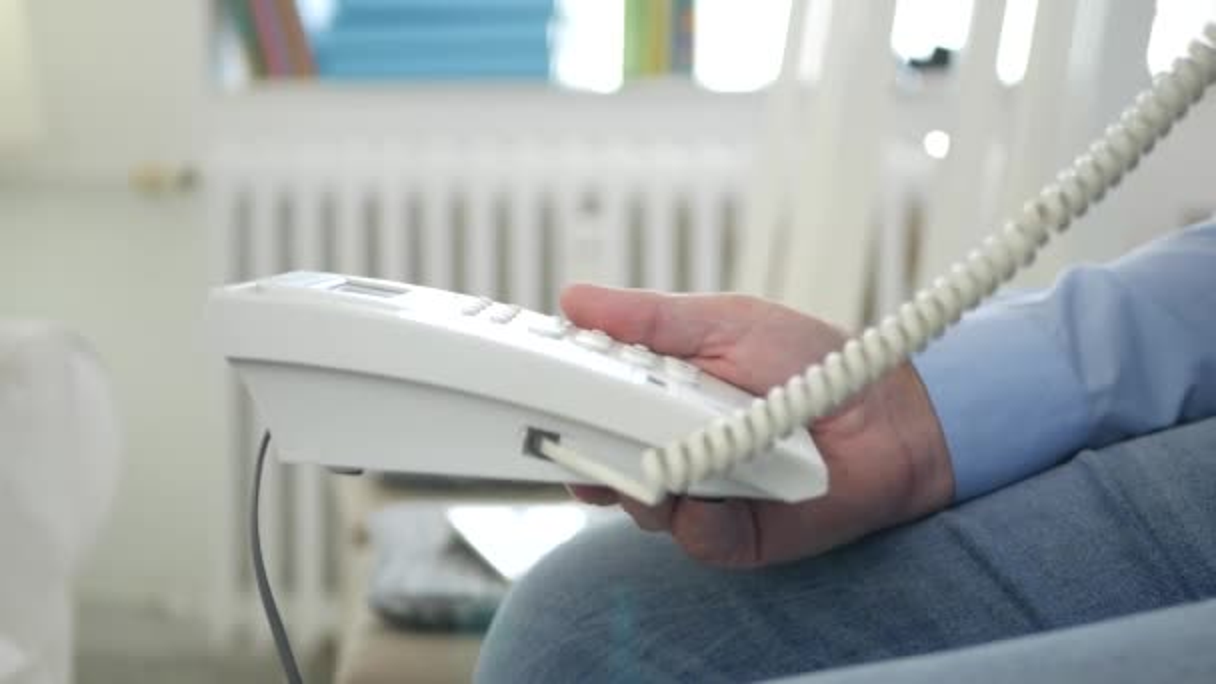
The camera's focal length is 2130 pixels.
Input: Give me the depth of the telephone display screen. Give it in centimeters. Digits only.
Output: 84.7
